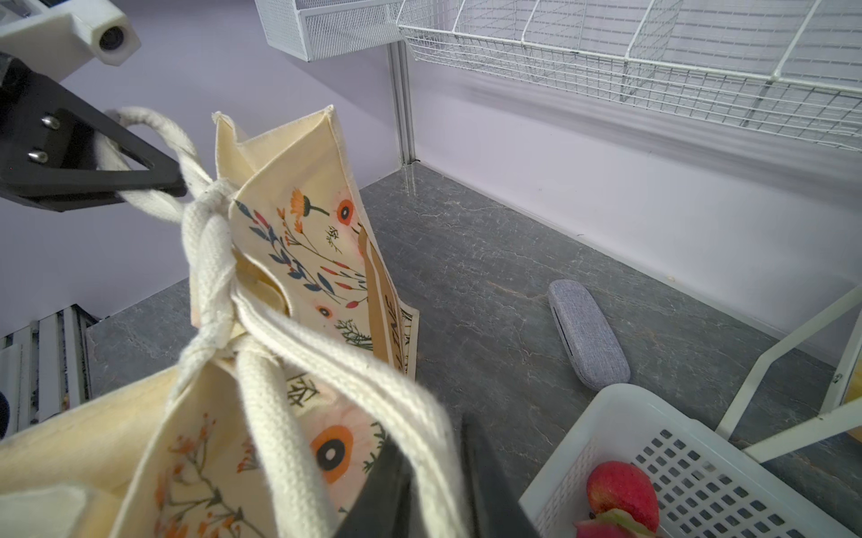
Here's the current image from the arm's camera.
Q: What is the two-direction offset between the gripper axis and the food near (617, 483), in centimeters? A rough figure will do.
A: right 16 centimeters; down 19 centimeters
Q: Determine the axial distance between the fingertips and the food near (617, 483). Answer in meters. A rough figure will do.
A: approximately 0.09 meters
